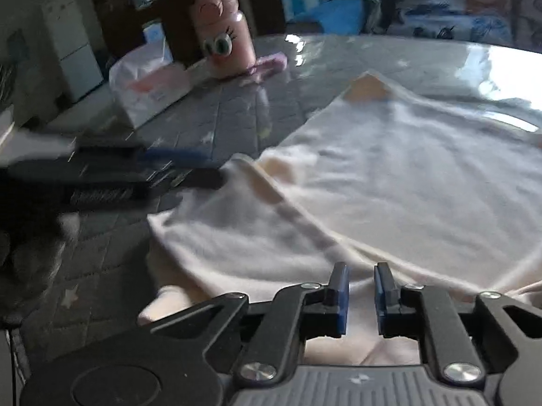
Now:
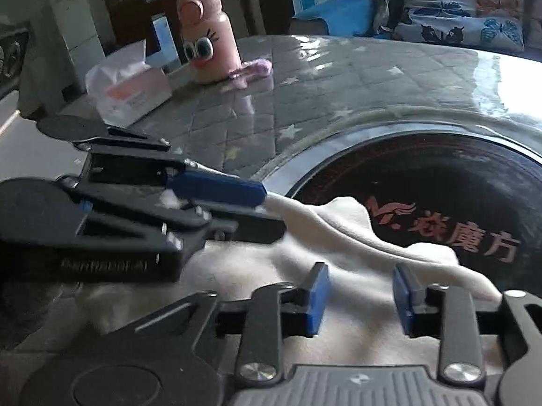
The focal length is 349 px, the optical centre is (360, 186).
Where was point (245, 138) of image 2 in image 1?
[273, 122]
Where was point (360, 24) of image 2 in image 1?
[354, 26]
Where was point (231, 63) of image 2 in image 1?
[248, 60]
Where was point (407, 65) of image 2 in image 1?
[412, 57]
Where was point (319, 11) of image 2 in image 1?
[315, 14]
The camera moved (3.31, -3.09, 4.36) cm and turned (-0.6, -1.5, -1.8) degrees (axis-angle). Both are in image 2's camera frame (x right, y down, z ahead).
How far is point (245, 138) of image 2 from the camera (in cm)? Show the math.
Match in image 1: (273, 122)
Lens distortion: too large to triangulate
Estimated depth ≈ 34.9 cm
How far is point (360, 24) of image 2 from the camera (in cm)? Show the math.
Match in image 1: (354, 26)
Lens distortion: too large to triangulate
Estimated depth ≈ 150.5 cm
